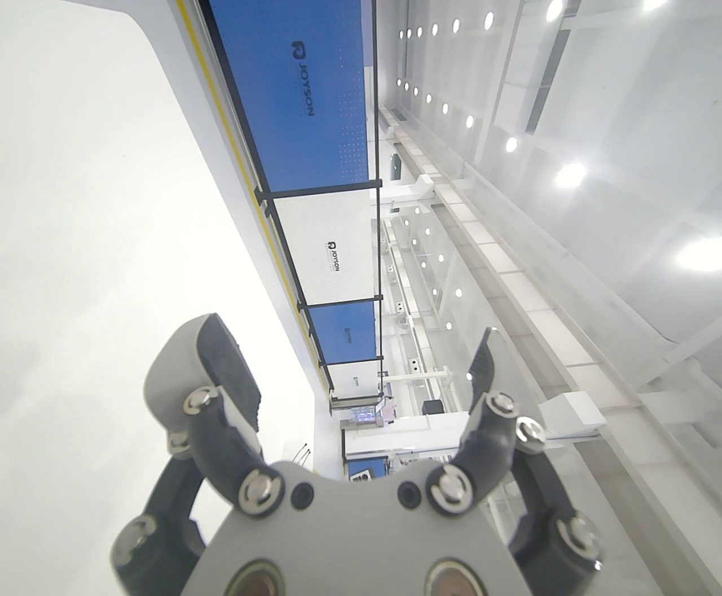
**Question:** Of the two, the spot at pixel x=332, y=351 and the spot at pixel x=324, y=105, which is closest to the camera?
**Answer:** the spot at pixel x=324, y=105

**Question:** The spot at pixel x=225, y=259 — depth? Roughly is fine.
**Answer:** approx. 38 centimeters

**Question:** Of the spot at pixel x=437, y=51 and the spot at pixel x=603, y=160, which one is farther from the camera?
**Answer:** the spot at pixel x=437, y=51

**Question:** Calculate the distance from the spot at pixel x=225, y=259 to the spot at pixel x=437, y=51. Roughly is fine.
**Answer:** approx. 646 centimeters

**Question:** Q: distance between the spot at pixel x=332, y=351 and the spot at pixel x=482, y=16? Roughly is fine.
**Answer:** approx. 519 centimeters

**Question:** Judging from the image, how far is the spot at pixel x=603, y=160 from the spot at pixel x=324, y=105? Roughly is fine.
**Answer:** approx. 295 centimeters

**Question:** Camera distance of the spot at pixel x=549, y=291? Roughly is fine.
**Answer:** approx. 362 centimeters

